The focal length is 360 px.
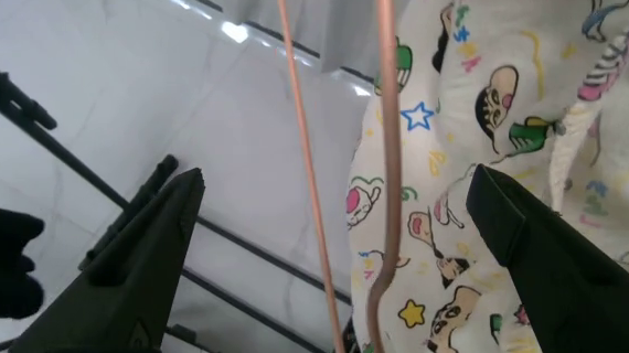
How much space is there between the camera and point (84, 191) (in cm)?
109.2

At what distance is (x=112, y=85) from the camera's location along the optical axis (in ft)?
4.111

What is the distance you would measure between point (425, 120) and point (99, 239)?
40.89 inches

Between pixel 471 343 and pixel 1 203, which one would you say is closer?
pixel 471 343

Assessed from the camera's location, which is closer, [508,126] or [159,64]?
[508,126]

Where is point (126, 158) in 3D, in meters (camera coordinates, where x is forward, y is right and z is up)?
(1.153, -0.612, 0.059)

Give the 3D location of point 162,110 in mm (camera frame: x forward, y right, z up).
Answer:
(1236, -526, 227)

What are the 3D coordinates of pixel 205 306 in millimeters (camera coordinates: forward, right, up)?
(996, -307, -367)

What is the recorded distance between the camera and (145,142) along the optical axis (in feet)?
3.876

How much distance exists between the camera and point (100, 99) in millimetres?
1227

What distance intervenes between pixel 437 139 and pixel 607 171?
154mm

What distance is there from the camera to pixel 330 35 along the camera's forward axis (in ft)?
3.965

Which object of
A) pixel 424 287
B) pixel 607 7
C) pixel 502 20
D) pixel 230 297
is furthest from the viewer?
pixel 230 297

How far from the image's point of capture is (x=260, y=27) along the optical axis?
1392 mm

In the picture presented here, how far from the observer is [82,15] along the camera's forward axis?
4.450ft

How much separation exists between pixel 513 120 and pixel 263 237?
0.971 metres

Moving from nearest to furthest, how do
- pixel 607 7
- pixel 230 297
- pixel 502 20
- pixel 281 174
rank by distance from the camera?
pixel 607 7, pixel 502 20, pixel 230 297, pixel 281 174

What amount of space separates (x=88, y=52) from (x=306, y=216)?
1.002 meters

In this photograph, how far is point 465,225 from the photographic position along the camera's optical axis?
22.2cm

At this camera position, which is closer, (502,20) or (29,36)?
(502,20)

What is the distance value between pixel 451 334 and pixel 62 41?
160.3 centimetres

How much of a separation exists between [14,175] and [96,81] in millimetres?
409

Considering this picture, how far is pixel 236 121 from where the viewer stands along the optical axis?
1247 mm
